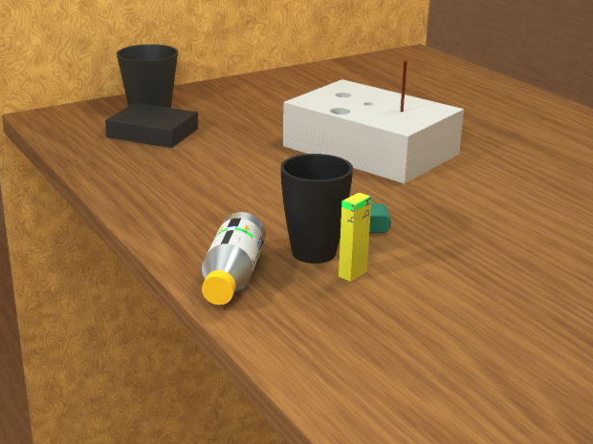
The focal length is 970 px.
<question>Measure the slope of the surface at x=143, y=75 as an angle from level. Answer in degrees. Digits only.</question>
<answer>81</answer>
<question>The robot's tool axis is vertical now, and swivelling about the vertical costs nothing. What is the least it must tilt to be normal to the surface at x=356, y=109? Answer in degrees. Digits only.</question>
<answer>0</answer>
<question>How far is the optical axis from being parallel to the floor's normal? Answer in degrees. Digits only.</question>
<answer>64</answer>
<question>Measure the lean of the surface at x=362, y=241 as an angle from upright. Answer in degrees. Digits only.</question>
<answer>0</answer>
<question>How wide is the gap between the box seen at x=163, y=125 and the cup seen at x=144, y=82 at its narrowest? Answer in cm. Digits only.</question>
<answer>2.0</answer>
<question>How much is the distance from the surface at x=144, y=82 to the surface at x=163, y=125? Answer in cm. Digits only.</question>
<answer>11.8</answer>
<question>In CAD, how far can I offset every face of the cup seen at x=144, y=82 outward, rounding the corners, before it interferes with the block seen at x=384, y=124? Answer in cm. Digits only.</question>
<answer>20.7</answer>
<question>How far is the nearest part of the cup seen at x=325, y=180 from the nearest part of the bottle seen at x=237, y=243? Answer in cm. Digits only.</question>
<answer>2.3</answer>
